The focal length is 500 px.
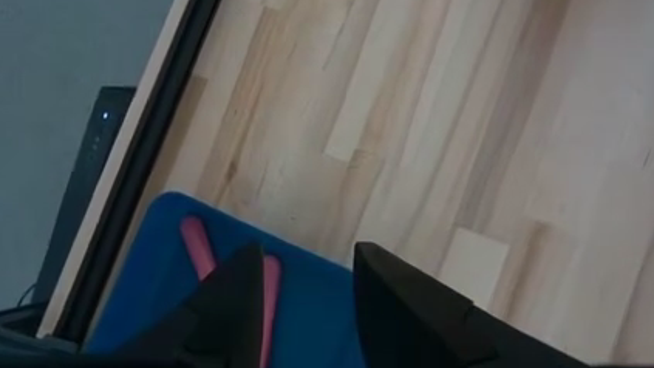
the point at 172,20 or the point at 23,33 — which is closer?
the point at 172,20

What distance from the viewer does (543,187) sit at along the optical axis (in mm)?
407

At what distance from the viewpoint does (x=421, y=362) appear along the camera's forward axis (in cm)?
7.5

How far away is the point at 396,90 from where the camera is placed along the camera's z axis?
1.374 feet

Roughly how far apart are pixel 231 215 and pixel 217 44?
151 millimetres

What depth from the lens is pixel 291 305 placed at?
39.8 centimetres

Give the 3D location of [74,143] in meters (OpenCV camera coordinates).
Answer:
(-0.652, -0.106, 1.233)

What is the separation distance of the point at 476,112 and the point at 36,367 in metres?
0.41

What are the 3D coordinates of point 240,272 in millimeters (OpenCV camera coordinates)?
(-15, 15, 85)

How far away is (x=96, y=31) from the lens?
126.9cm

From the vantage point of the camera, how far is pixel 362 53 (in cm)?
42.3

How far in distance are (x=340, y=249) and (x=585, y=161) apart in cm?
20.1

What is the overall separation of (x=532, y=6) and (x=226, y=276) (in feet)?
1.37

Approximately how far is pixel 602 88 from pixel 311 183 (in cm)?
24.0

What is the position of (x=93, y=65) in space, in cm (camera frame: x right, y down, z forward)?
(-61.4, -31.1, 125.6)

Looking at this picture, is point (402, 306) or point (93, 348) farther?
point (93, 348)

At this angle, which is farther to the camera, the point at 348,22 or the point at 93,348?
the point at 348,22

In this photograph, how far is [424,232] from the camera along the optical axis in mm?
405

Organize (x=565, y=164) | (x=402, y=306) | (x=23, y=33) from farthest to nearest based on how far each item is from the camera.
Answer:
(x=23, y=33) > (x=565, y=164) > (x=402, y=306)

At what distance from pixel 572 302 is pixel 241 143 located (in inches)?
11.24

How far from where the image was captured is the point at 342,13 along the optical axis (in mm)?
428

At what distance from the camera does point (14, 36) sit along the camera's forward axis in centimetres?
128.1

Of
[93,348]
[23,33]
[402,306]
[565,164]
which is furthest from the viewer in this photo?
[23,33]
